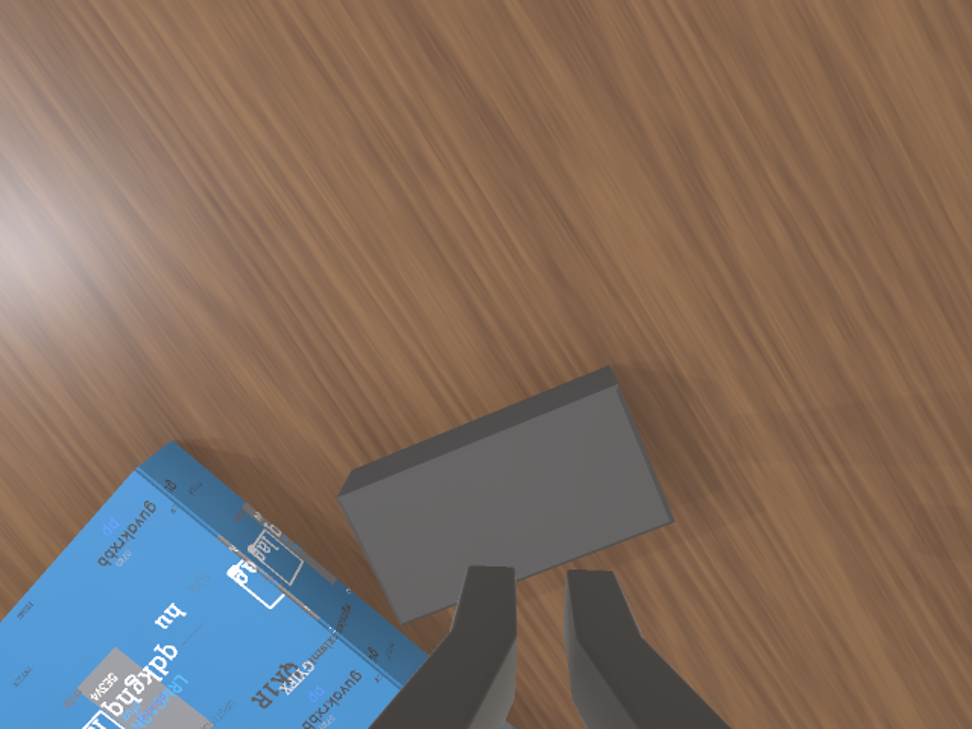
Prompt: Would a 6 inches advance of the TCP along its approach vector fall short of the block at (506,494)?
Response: no

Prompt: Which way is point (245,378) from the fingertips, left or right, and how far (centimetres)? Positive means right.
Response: -8.9

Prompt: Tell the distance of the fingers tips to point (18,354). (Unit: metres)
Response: 0.189

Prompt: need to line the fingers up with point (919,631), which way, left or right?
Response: right

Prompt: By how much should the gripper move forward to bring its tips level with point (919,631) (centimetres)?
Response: 9.3

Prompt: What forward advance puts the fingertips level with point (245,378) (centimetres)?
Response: 9.6

